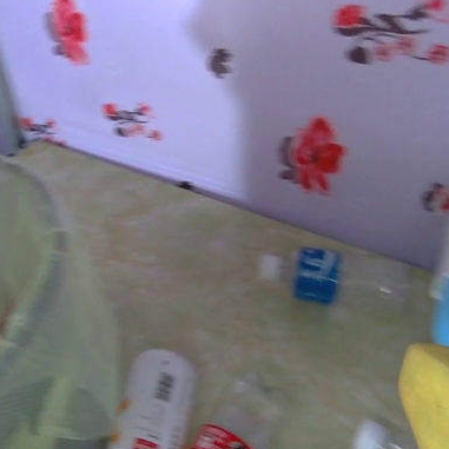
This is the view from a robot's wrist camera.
> Sweeping the translucent white cap at (x=368, y=442) farther from the bottle at (x=235, y=444): fingers go on which side of the translucent white cap at (x=368, y=442), right or left, in the camera view?
left
> If the photo were rotated 180 degrees, would the translucent white cap at (x=368, y=442) be to the right or left of the bottle at (x=235, y=444)?
left
